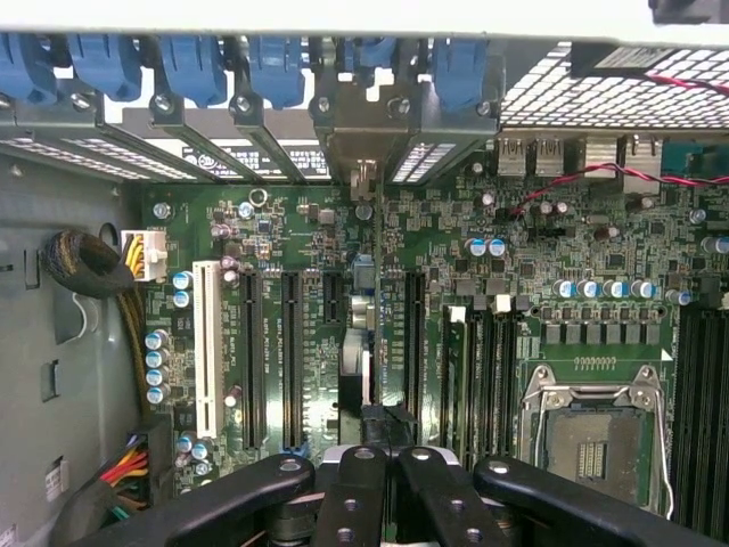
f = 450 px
<question>how far away is the point at (x=161, y=71) from the camera in this shot
(in centimetres)</question>
<answer>10.9 centimeters</answer>
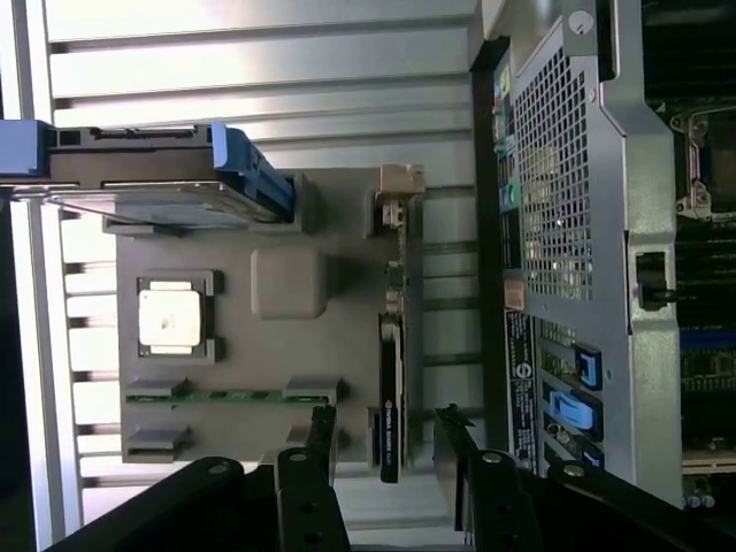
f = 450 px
<question>how far away is the point at (x=323, y=142) from the camera in this shot
(in centimetres)</question>
<answer>32.4 centimeters</answer>
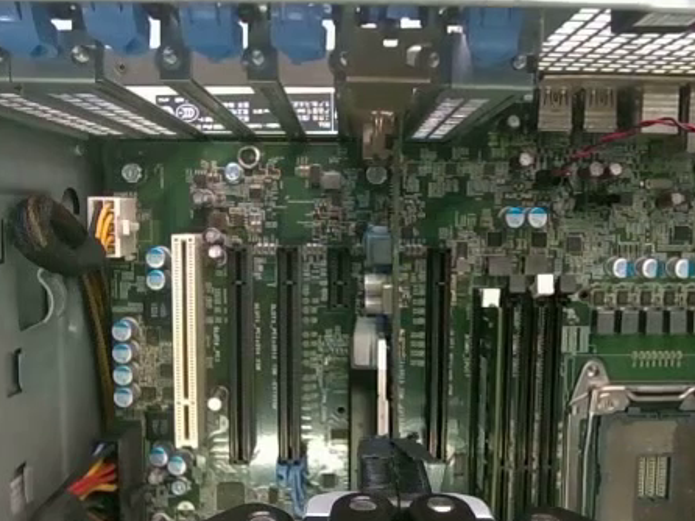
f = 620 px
<question>how far away is the point at (x=599, y=36) from the camera in this shot
(in centimetres)</question>
<answer>16.9 centimeters</answer>
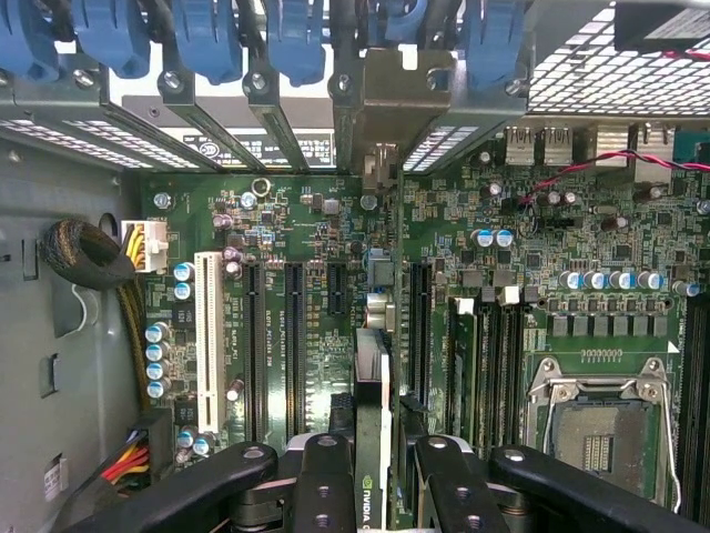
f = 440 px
<question>how far away is the point at (x=689, y=259) from the camera in this shot
(in centimetres)</question>
<answer>22.1 centimeters</answer>
